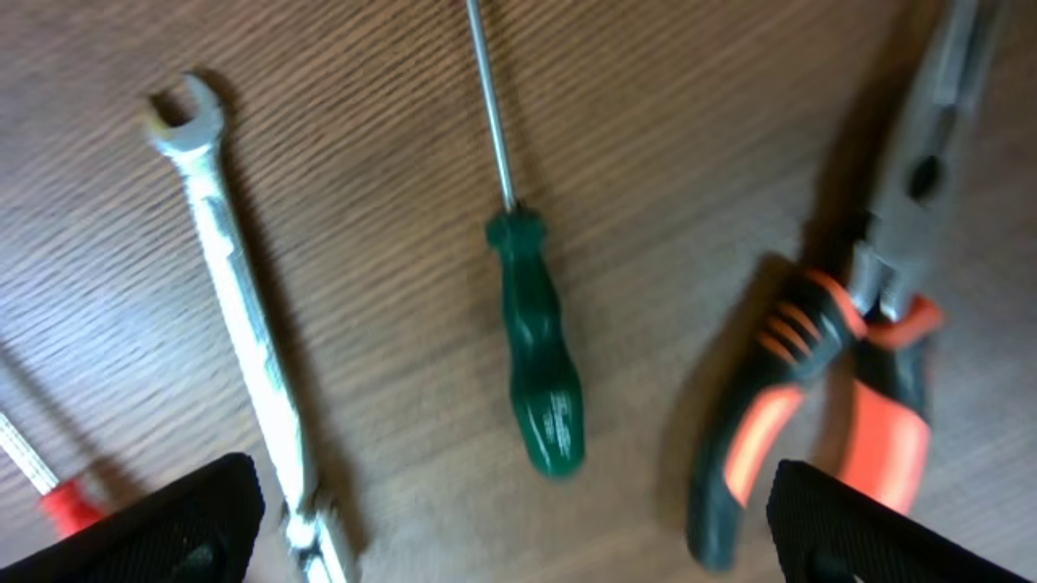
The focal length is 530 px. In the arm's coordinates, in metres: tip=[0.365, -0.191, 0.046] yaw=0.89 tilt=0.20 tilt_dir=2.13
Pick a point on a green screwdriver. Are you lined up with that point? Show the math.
Green screwdriver: at (545, 381)
Spot straight below the gripper: (502, 379)
Error right in the picture ~ 0.010 m
Error up in the picture ~ 0.002 m
Picture right, in the arm's axes = (cos(yaw), sin(yaw)) = (cos(0.89), sin(0.89)) = (0.629, 0.777)
Picture up, in the arm's axes = (-sin(yaw), cos(yaw)) = (-0.777, 0.629)
Move = error right * picture right + error up * picture up = 0.010 * (0.629, 0.777) + 0.002 * (-0.777, 0.629) = (0.005, 0.009) m
New position = tip + move = (0.365, -0.191) + (0.005, 0.009) = (0.370, -0.182) m
Length of the move = sqrt(0.005**2 + 0.009**2) = 0.010 m
Lined up (within 0.02 m)? 0.010 < 0.02, so yes
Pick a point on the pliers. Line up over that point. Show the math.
Pliers: at (862, 314)
Spot straight below the gripper: (502, 379)
Error right in the picture ~ 0.095 m
Error up in the picture ~ 0.018 m
Picture right, in the arm's axes = (cos(yaw), sin(yaw)) = (cos(0.89), sin(0.89)) = (0.629, 0.777)
Picture up, in the arm's axes = (-sin(yaw), cos(yaw)) = (-0.777, 0.629)
Move = error right * picture right + error up * picture up = 0.095 * (0.629, 0.777) + 0.018 * (-0.777, 0.629) = (0.046, 0.085) m
New position = tip + move = (0.365, -0.191) + (0.046, 0.085) = (0.411, -0.106) m
Length of the move = sqrt(0.046**2 + 0.085**2) = 0.097 m
Lined up before moving (within 0.02 m)? 0.097 >= 0.02, so no
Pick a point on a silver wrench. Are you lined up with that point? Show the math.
Silver wrench: at (188, 143)
Spot straight below the gripper: (502, 379)
Error right in the picture ~ -0.078 m
Error up in the picture ~ 0.060 m
Picture right, in the arm's axes = (cos(yaw), sin(yaw)) = (cos(0.89), sin(0.89)) = (0.629, 0.777)
Picture up, in the arm's axes = (-sin(yaw), cos(yaw)) = (-0.777, 0.629)
Move = error right * picture right + error up * picture up = -0.078 * (0.629, 0.777) + 0.060 * (-0.777, 0.629) = (-0.096, -0.023) m
New position = tip + move = (0.365, -0.191) + (-0.096, -0.023) = (0.269, -0.214) m
Length of the move = sqrt((-0.096)**2 + (-0.023)**2) = 0.099 m
Lined up (within 0.02 m)? 0.099 >= 0.02, so no
